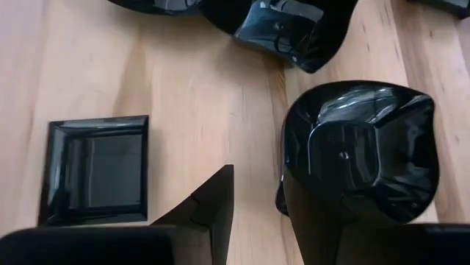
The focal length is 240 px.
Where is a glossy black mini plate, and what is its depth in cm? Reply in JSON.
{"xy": [93, 194], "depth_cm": 14.3}
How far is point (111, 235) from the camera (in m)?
0.034
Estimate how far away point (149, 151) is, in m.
0.158
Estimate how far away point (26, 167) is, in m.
0.156
